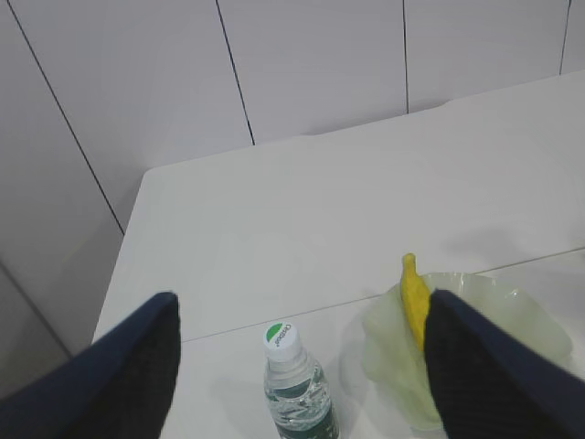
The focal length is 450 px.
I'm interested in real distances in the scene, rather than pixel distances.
Straight-line distance, point (360,57) to point (64,342)? Reply in plain English.
47.9 in

Could you estimate how far point (360,57) is from the camera? Reply in plain English.
Estimated at 41.2 in.

Which is at less depth: point (64,342) or point (410,91)? Reply in plain English.
Point (410,91), by the look of it.

Depth reading at point (27,245)? Reply in plain English.
Estimated at 47.2 in.

Estimate how far from the lens point (359,222) is. Reply in plain English.
It's 31.5 in away.

What's the distance from my viewpoint to point (325,307)? Reply in plain English.
25.5 in, roughly.

Does point (519,336) lie beyond 30 in of the camera? Reply YES or NO.
NO.

For the log: distance between point (325,307) and point (359,222)? Reply in plain English.
I'd say 8.0 in.

